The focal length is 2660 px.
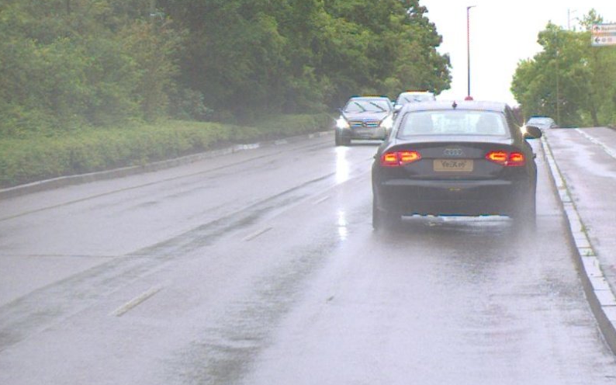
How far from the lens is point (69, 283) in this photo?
66.5ft

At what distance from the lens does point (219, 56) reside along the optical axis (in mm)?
71779

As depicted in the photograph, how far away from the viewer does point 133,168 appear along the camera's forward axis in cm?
4559

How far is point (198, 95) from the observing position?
67960 millimetres

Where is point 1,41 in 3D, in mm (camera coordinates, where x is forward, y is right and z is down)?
(41925, -4840, -2366)

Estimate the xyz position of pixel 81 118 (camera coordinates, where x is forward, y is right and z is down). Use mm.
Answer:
(48055, -4095, -1332)

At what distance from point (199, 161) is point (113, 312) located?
3537 cm

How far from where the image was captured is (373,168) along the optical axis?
1078 inches

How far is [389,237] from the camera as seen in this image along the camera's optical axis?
1062 inches

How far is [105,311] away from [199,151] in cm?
3678

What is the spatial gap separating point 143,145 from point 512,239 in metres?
22.8

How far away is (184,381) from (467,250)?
45.0ft

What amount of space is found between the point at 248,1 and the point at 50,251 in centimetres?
4632

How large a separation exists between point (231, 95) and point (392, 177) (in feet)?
151

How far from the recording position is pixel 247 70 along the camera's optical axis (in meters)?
79.5

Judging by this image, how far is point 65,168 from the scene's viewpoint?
4122 cm

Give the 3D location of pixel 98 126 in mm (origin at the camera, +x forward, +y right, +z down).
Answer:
(47704, -3752, -1177)

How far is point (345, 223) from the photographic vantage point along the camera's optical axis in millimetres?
27673
